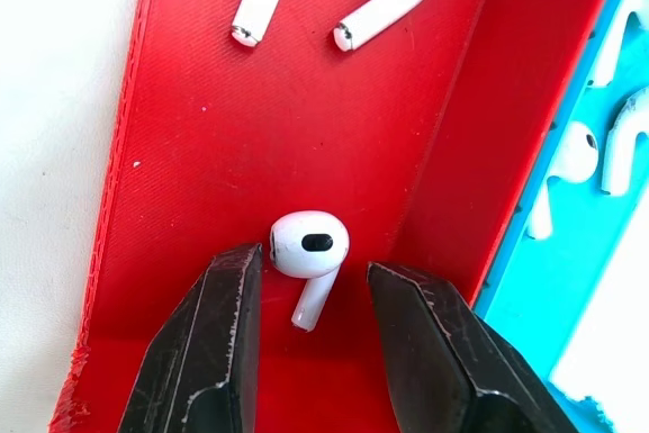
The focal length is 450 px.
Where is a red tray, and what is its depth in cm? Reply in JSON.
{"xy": [415, 146], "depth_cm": 10.5}
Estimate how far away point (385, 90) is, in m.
0.098
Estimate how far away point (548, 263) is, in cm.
12.9
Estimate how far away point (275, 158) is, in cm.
9.7
